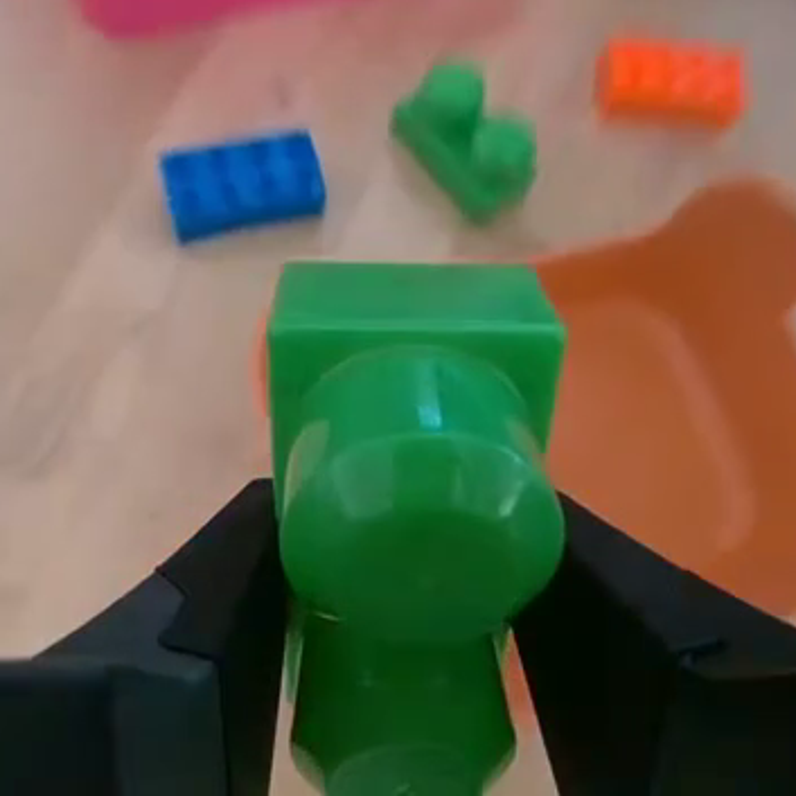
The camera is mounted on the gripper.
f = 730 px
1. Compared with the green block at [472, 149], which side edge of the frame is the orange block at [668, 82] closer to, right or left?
Right.
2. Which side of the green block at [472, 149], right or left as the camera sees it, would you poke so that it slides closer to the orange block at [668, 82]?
Left.
